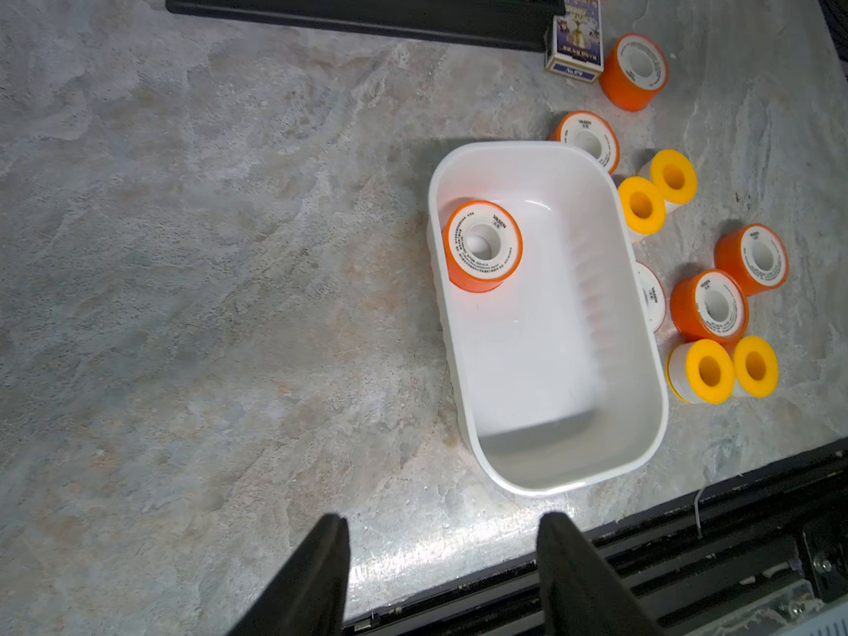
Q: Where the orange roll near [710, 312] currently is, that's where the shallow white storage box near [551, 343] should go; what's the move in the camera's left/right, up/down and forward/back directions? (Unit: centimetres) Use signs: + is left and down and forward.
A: (-17.5, -2.7, 4.2)
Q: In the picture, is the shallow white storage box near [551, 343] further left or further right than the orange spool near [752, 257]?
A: left
